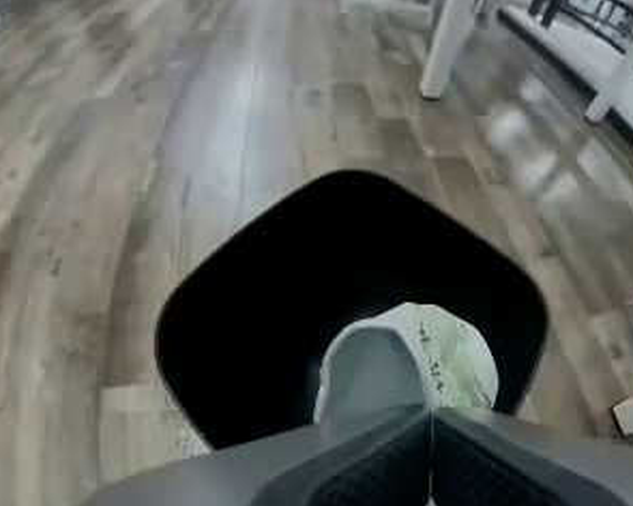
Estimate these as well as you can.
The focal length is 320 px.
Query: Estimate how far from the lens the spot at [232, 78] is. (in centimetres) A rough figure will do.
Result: About 86 centimetres
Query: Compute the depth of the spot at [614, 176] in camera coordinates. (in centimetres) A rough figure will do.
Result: About 69 centimetres
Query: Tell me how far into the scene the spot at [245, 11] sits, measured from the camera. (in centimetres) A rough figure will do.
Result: About 119 centimetres
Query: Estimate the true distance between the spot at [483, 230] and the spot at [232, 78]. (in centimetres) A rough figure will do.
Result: About 77 centimetres
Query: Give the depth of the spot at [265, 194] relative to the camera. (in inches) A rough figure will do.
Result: About 24 inches
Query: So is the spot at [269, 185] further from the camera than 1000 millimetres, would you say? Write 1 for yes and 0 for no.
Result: 0
